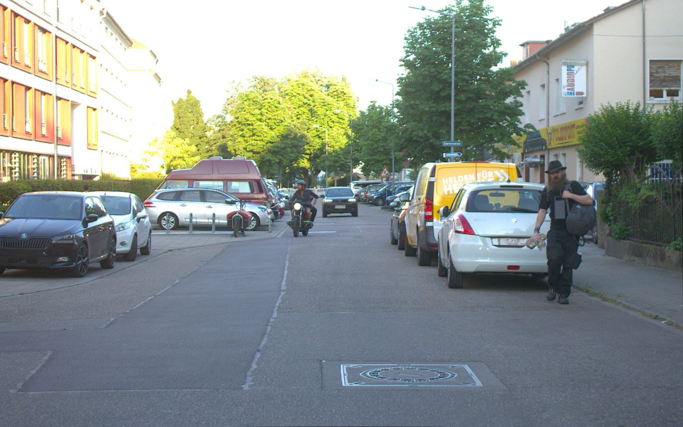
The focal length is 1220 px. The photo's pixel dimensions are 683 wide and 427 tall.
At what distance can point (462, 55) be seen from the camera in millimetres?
52467

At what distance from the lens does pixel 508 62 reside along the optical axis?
175 ft

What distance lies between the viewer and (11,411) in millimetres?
7693

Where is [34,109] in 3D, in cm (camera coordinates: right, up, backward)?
(-1572, 510, -6287)

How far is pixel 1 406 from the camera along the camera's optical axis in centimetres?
790

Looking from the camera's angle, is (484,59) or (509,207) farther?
(484,59)

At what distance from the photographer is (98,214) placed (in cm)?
2158

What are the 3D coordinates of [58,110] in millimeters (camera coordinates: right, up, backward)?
(-15779, 5525, -68634)

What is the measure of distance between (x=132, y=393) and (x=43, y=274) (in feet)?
43.9

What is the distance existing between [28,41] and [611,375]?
2242 inches

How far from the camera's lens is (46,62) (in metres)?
65.5

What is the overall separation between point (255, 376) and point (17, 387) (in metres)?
1.69

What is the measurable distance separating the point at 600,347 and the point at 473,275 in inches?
229

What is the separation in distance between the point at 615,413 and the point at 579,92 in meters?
43.3

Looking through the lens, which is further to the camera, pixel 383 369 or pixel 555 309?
pixel 555 309

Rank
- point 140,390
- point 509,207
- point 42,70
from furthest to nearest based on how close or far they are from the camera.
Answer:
point 42,70 → point 509,207 → point 140,390

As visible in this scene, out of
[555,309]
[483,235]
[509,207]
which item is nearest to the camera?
[555,309]

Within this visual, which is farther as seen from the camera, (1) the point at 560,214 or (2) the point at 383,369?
(1) the point at 560,214

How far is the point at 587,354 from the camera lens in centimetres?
1022

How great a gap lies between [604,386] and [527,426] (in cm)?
157

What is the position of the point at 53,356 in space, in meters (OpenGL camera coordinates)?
(-2.40, -1.23, -10.24)

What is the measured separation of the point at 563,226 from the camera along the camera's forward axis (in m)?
14.7

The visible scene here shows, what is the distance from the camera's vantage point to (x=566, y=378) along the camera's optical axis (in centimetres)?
909
